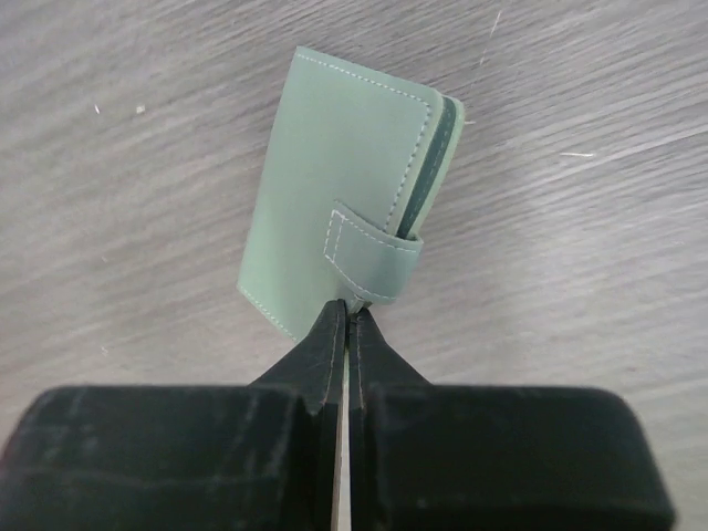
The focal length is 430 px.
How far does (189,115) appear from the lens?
19.3 centimetres

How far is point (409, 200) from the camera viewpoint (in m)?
0.122

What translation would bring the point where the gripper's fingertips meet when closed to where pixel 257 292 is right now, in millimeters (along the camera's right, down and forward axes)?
(-38, -6, 32)

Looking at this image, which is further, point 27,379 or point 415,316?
point 27,379

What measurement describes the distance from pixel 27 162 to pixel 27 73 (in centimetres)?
4.0

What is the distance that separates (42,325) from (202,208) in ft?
0.369

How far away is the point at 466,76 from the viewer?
17.5 centimetres

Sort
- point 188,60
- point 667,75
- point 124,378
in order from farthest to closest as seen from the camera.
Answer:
point 124,378 > point 188,60 > point 667,75

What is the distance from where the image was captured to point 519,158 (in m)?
0.179

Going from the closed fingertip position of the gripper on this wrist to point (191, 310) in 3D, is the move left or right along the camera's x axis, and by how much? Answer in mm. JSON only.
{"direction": "left", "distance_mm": 77}

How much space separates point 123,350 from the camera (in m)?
0.221

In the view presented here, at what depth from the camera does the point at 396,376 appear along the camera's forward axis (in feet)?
0.284

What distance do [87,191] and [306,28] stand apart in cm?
12.9

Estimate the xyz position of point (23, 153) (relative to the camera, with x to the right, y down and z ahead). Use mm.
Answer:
(-160, -54, 207)

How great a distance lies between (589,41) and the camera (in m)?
0.167

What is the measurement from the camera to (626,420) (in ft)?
0.108

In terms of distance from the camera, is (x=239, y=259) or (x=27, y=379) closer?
(x=239, y=259)

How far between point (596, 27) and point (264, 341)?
19.4 centimetres

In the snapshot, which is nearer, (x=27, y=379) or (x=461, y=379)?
(x=461, y=379)

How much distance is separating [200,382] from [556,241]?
182 millimetres

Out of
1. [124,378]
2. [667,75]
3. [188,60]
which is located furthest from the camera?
[124,378]

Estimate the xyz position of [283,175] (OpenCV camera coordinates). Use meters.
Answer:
(-0.027, -0.034, 0.163)

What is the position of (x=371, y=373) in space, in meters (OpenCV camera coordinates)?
(0.003, 0.022, 0.088)

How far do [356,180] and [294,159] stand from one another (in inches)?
1.37

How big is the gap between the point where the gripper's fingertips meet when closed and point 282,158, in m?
0.064

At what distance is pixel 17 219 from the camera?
21.4cm

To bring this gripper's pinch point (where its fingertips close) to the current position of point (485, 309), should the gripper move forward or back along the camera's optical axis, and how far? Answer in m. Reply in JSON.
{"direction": "forward", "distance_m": 0.044}
